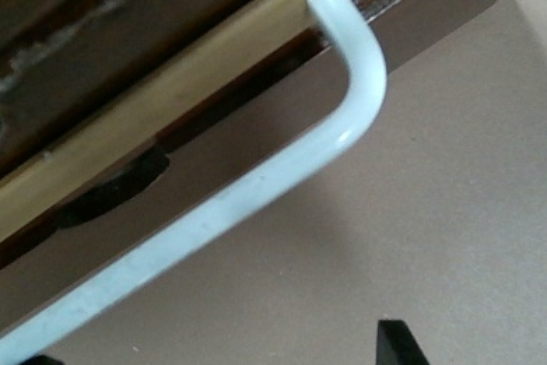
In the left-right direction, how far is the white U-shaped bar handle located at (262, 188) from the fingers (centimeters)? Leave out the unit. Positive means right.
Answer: +1.3
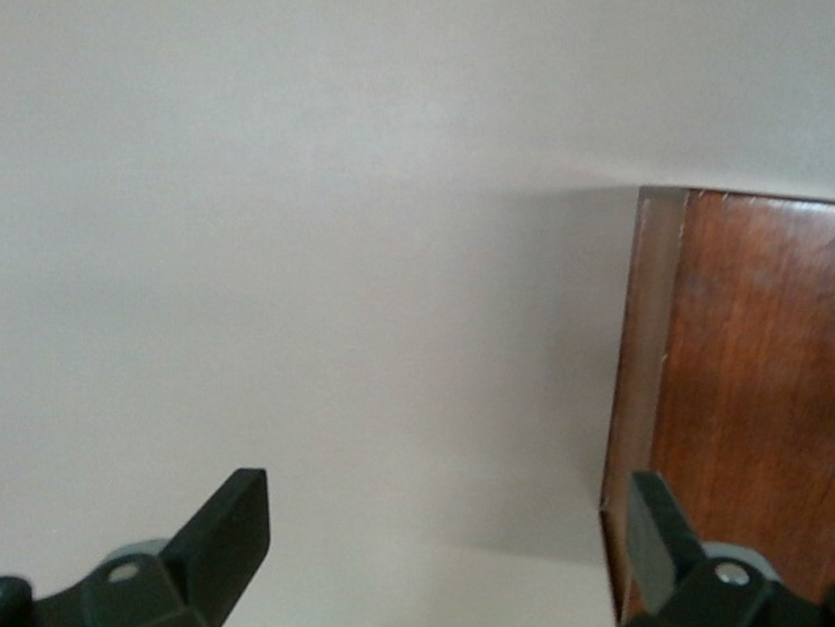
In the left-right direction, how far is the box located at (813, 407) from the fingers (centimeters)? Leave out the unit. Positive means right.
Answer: +22.7
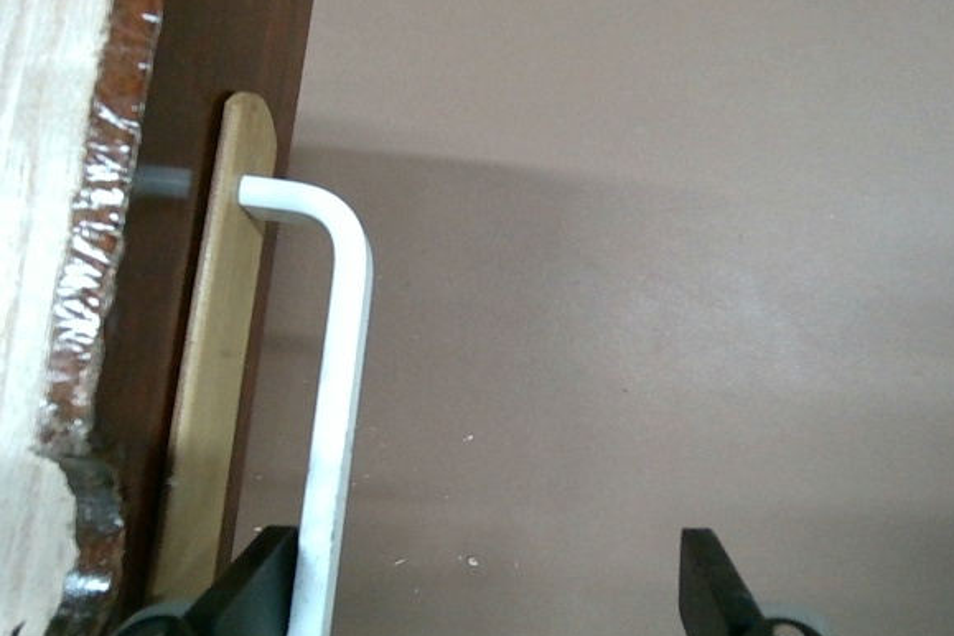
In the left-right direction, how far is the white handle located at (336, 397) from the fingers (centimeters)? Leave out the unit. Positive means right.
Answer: -3.2
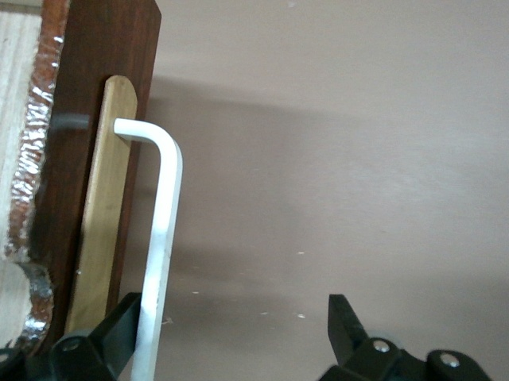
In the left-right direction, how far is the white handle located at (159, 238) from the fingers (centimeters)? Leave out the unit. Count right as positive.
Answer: -3.2
